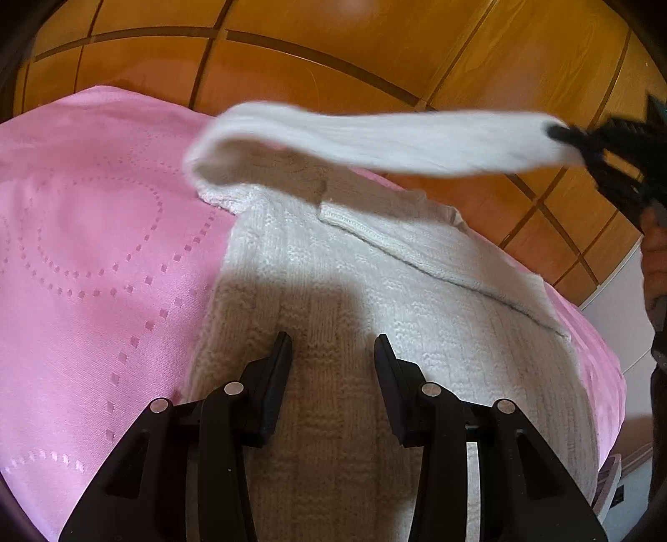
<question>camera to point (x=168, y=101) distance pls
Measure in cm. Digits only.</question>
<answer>31.3</answer>
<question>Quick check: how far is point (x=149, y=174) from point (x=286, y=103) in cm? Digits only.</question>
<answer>29.9</answer>
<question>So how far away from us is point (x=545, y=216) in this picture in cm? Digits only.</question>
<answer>49.3</answer>
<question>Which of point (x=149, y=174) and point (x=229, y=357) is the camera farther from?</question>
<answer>point (x=149, y=174)</answer>
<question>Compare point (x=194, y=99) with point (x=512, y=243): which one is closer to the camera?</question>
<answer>point (x=194, y=99)</answer>
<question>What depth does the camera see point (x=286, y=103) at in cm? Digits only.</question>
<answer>35.2</answer>
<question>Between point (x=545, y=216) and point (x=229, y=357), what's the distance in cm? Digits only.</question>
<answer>74.3</answer>
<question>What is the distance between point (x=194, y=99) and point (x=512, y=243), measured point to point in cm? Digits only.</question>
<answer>79.1</answer>
